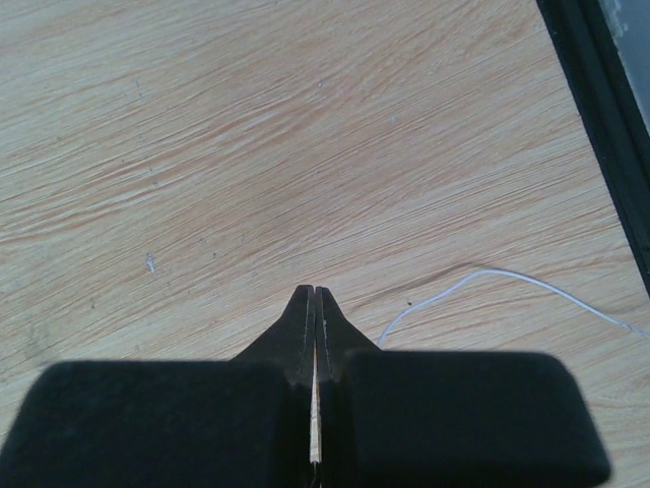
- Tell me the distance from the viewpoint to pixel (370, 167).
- 20.2 cm
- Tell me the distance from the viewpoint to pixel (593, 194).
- 21.0 cm
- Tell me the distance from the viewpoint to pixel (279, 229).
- 20.2 cm
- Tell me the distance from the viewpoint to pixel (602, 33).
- 25.0 cm
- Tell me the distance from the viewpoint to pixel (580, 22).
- 22.7 cm
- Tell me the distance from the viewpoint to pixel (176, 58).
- 19.3 cm
